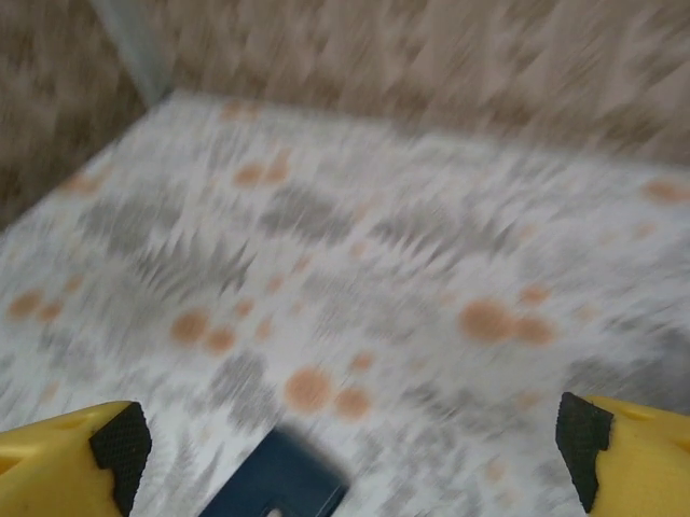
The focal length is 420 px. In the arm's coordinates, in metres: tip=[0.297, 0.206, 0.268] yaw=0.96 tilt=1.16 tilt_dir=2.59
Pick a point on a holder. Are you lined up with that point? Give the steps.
Holder: at (275, 485)
Going straight down, the gripper lands: below the picture
Error right in the picture ≈ -0.090 m
Error up in the picture ≈ 0.045 m
Picture right, in the arm's axes = (cos(yaw), sin(yaw)) = (cos(0.96), sin(0.96)) = (0.574, 0.819)
Picture up, in the arm's axes = (-sin(yaw), cos(yaw)) = (-0.819, 0.574)
Move = error right × picture right + error up × picture up = -0.090 × (0.574, 0.819) + 0.045 × (-0.819, 0.574) = (-0.089, -0.048) m
New position = tip + move = (0.297, 0.206) + (-0.089, -0.048) = (0.208, 0.158) m
Length of the move = √((-0.089)² + (-0.048)²) = 0.101 m
Lined up (within 0.02 m)? 0.101 ≥ 0.02, so no
